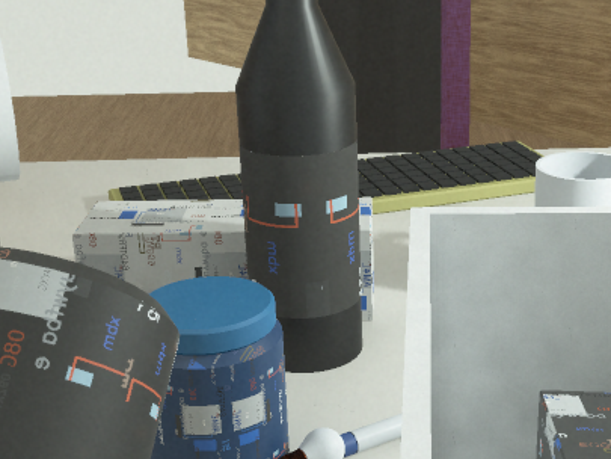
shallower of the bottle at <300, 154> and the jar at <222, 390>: The jar.
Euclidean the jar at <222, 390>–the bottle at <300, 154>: 17 centimeters.
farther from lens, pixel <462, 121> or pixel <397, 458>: Pixel <462, 121>.
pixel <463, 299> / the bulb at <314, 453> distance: 14 centimeters.
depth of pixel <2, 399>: 32 centimeters.
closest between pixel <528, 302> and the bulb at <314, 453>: Pixel <528, 302>.
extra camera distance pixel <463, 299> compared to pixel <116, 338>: 20 centimeters.
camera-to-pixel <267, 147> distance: 69 centimeters.
